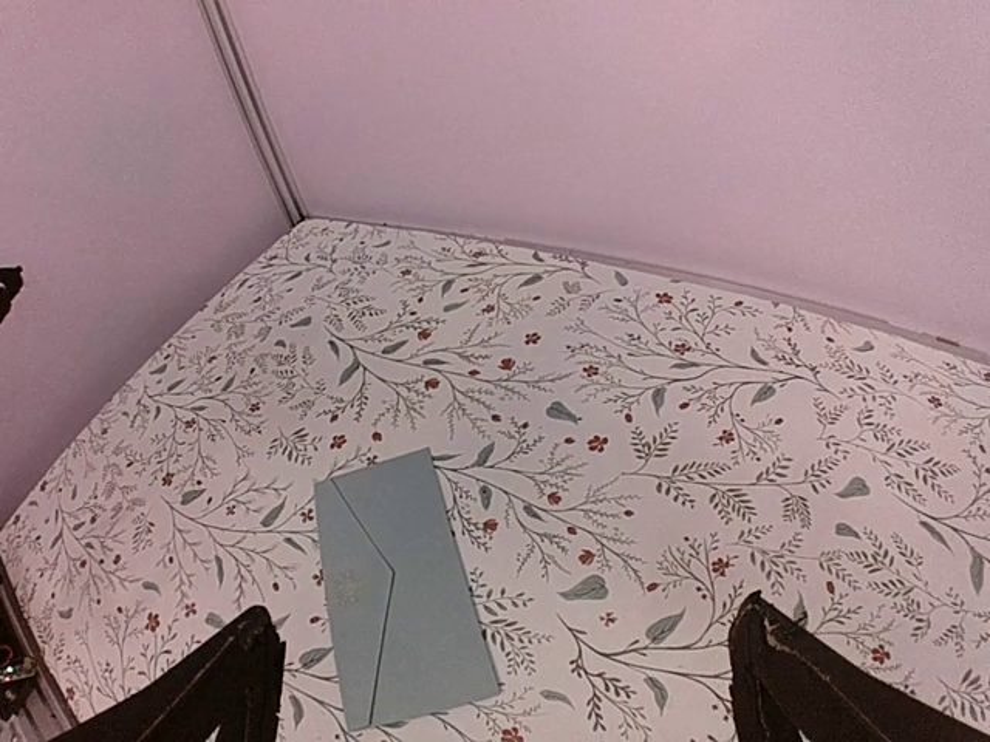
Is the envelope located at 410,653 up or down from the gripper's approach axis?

It's down in the gripper's frame.

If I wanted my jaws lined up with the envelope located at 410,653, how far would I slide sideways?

Around 0.061 m left.

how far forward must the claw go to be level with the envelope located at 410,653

I'd say 0.150 m.

